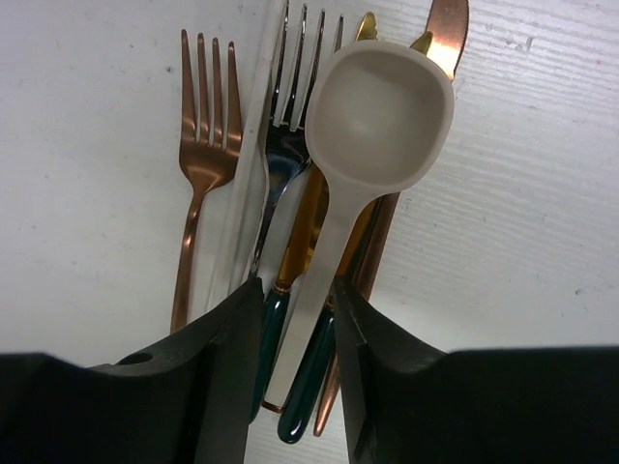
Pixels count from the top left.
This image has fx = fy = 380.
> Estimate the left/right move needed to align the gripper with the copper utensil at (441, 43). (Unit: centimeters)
5.3 to the right
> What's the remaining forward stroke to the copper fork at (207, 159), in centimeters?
4.8
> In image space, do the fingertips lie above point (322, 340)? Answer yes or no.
Yes
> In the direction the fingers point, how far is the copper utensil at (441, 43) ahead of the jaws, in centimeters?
6.1
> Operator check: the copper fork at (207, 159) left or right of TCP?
left
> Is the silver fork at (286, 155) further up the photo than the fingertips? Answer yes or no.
Yes
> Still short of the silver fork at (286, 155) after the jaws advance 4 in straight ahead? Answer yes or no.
No
